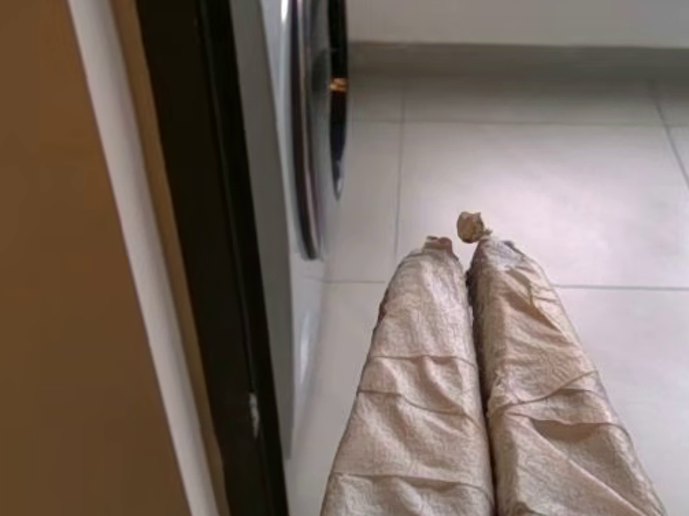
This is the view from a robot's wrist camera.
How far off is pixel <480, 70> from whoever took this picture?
About 218.7 cm
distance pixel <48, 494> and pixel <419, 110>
About 154.2 cm
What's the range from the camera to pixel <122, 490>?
About 63.5 cm
